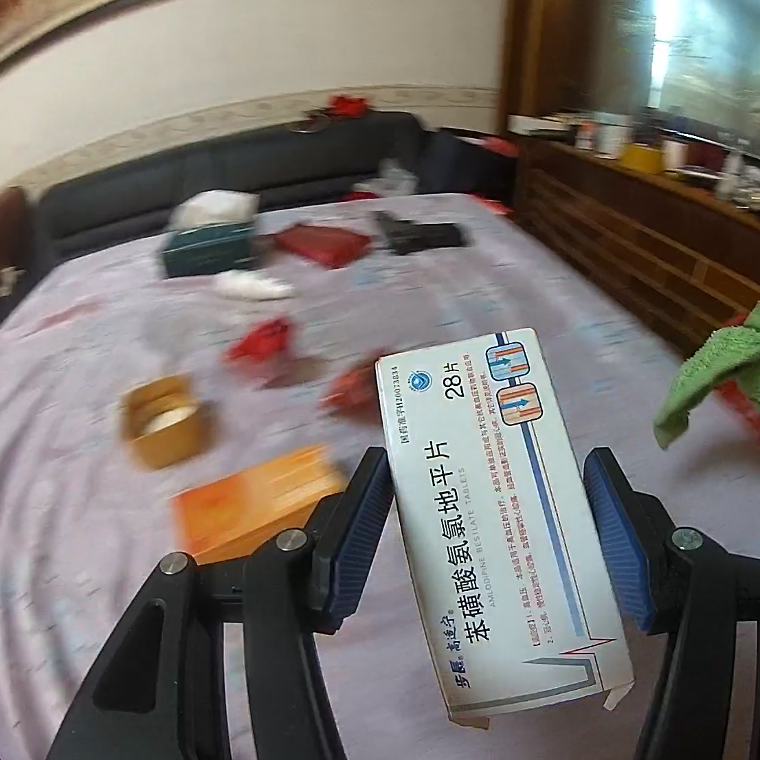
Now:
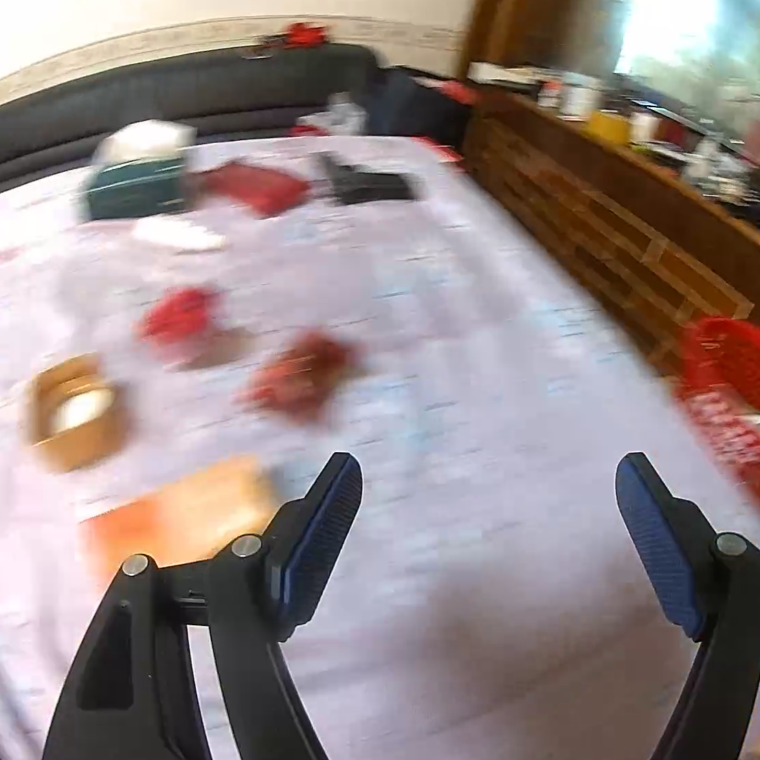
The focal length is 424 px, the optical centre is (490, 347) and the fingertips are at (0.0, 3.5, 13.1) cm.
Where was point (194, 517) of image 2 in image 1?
[273, 490]
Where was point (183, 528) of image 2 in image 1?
[263, 498]
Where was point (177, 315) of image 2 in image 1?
[255, 344]
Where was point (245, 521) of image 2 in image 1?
[320, 490]
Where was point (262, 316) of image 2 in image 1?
[334, 346]
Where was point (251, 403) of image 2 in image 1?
[325, 409]
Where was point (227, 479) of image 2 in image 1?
[305, 462]
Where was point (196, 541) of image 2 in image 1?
[274, 507]
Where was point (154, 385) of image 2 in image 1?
[238, 402]
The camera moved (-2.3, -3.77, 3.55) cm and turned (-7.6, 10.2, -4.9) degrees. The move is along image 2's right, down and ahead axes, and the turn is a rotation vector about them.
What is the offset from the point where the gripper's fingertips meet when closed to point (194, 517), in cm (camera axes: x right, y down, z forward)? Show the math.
Same point in image 1: (273, 490)
Lens distortion: too large to triangulate
Depth ≈ 14.7 cm
Right of the camera ≈ -13.5 cm
Down from the camera ≈ 7.8 cm
Offset = (right, down, depth) - fingertips = (-13.5, 7.8, 14.7) - (0.0, 3.5, 13.1) = (-13.5, 4.3, 1.6) cm
If I closed now, would that point be between the fingertips? no
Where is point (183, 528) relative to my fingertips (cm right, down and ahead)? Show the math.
Same point in image 1: (263, 498)
Lens distortion: too large to triangulate
Depth ≈ 14.1 cm
Right of the camera ≈ -13.9 cm
Down from the camera ≈ 8.2 cm
Offset = (right, down, depth) - fingertips = (-13.9, 8.2, 14.1) - (0.0, 3.5, 13.1) = (-13.9, 4.7, 1.0) cm
If I closed now, would that point be between the fingertips? no
